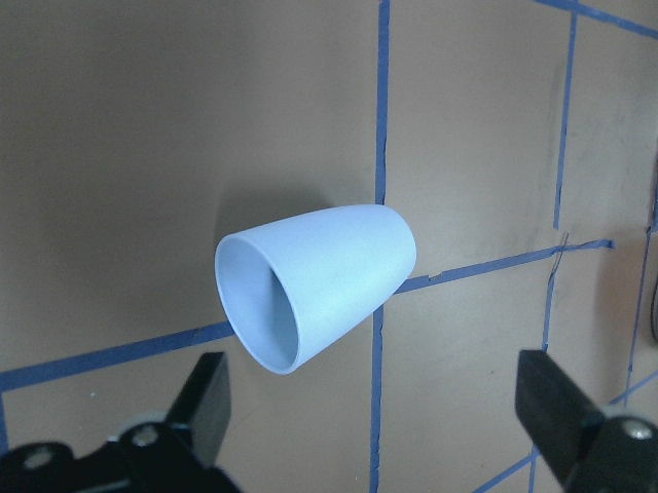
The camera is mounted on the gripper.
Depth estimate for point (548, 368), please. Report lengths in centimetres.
Its depth is about 12.9 centimetres.
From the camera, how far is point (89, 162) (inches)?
It's roughly 9.2 inches from the lens.
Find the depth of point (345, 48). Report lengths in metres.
0.312 metres.
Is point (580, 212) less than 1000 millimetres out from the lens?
yes
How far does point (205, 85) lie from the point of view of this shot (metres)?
It's about 0.262 metres away.
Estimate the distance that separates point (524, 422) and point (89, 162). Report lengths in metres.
0.219 metres or so.
